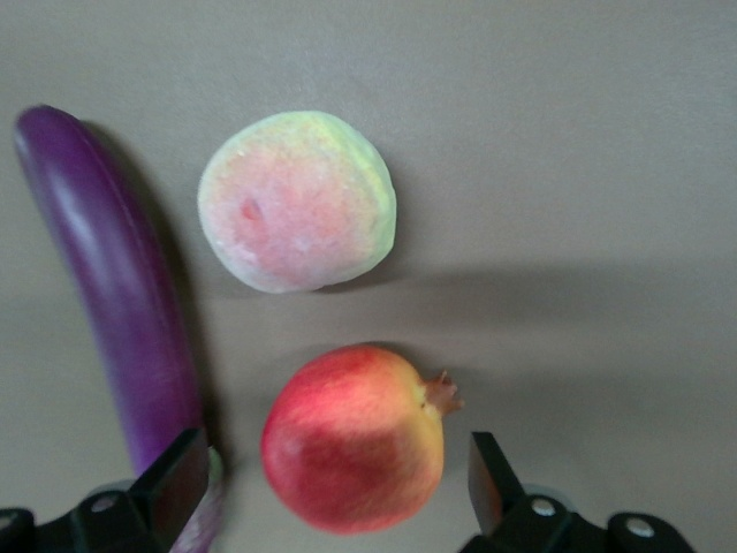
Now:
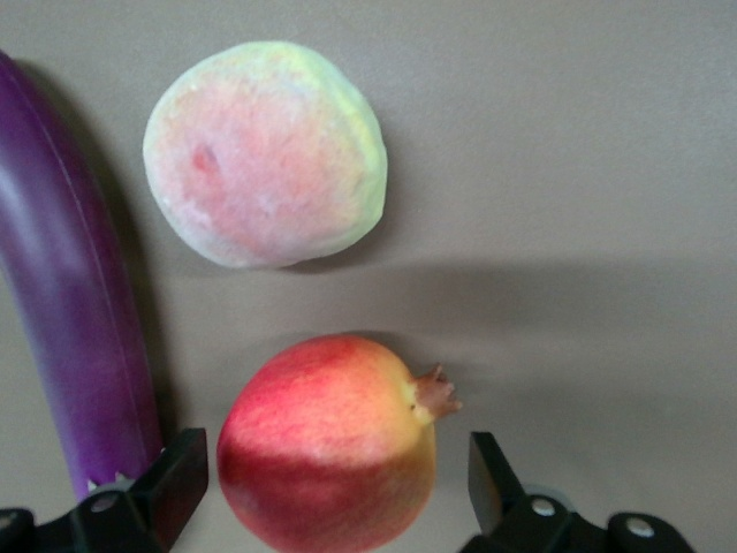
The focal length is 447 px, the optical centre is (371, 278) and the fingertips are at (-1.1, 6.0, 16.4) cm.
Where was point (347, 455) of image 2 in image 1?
[370, 445]
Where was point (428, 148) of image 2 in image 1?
[431, 183]
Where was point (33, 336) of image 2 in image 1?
[105, 353]
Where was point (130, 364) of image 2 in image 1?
[182, 375]
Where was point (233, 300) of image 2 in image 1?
[266, 317]
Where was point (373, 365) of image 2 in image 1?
[389, 371]
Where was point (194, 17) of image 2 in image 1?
[228, 80]
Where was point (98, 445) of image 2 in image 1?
[157, 443]
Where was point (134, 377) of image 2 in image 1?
[185, 386]
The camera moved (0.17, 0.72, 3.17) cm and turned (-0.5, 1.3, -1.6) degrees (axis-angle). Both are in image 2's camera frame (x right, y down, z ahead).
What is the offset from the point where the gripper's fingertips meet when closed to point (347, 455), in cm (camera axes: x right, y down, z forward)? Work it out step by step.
Match in image 1: (370, 445)
Lens distortion: small
Without the rotation = (370, 445) rotated by (0.5, -1.3, 1.6) degrees = (355, 440)
Parallax in y = 440 − 455 = -15 px
Pixels from centre = 440 − 278 = 162 px
Depth = (focal length × move down − pixels from centre × move ahead) ÷ parallax = (447 × 0.72 − 162 × 3.17) ÷ (-15) = (321.84 − 513.54) ÷ (-15) = -191.7 ÷ (-15) = 12.8 cm
Right of the camera = (x − centre x) × depth ÷ focal length = (347 − 371) × 12.8 ÷ 447 = -0.7 cm
Down from the camera = (y − centre y) × depth ÷ focal length = (455 − 278) × 12.8 ÷ 447 = 5.1 cm
Offset = (right, down, depth) − fingertips = (-0.7, 5.1, 12.8) − (-1.1, 6.0, 16.4) = (0.4, -0.9, -3.6) cm
If I closed now, would that point be between the fingertips? maybe
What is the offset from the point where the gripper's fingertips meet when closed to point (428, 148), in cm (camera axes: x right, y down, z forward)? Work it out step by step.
Match in image 1: (431, 183)
Lens distortion: small
Without the rotation = (431, 183) rotated by (0.5, -1.3, 1.6) degrees = (423, 181)
Parallax in y = 181 − 148 = 33 px
Pixels from centre = 181 − 278 = -97 px
Depth = (focal length × move down − pixels from centre × move ahead) ÷ parallax = (447 × 0.72 − (-97) × 3.17) ÷ 33 = (321.84 − (-307.49)) ÷ 33 = 629.33 ÷ 33 = 19.1 cm
Right of the camera = (x − centre x) × depth ÷ focal length = (428 − 371) × 19.1 ÷ 447 = 2.4 cm
Down from the camera = (y − centre y) × depth ÷ focal length = (148 − 278) × 19.1 ÷ 447 = -5.6 cm
Offset = (right, down, depth) − fingertips = (2.4, -5.6, 19.1) − (-1.1, 6.0, 16.4) = (3.5, -11.6, 2.7) cm
If I closed now, would that point be between the fingertips? no
